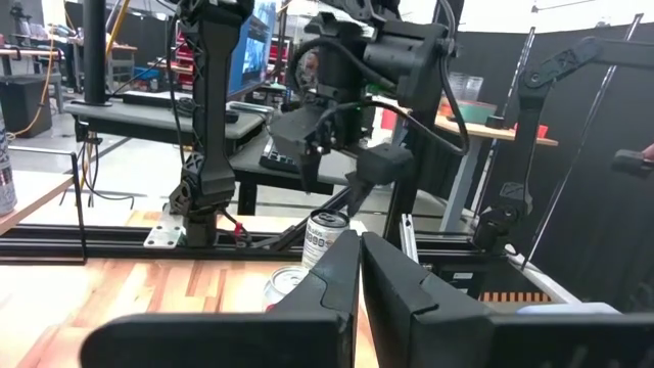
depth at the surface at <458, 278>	0.71 metres.
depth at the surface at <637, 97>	1.86 metres.
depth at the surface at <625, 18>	1.96 metres.
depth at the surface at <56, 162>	2.86 metres.
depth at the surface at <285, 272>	0.37 metres.
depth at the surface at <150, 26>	4.89 metres.
